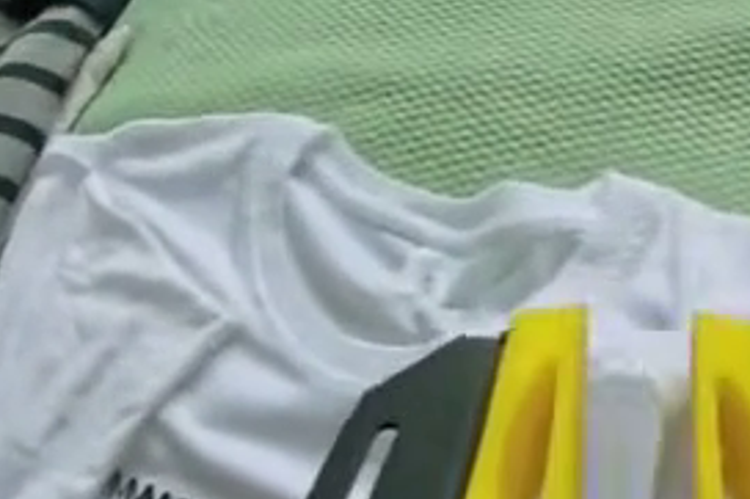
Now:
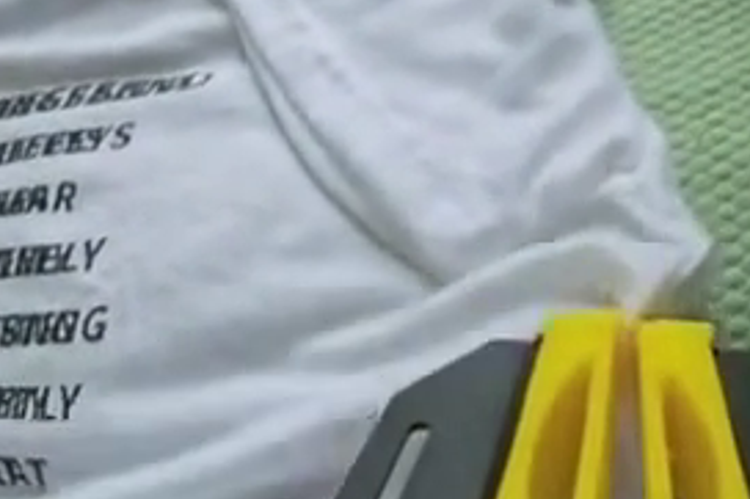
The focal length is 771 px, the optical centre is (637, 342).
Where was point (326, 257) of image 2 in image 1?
out of view
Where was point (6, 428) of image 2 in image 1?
out of view
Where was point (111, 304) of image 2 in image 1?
out of view
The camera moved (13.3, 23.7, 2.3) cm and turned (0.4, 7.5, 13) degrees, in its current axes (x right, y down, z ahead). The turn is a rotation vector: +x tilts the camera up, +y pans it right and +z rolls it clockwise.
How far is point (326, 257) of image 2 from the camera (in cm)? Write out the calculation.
In image 1: out of view, so can't triangulate
Depth ≈ 22.8 cm
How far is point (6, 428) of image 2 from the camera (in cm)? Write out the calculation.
In image 1: out of view, so can't triangulate
Depth ≈ 21.6 cm
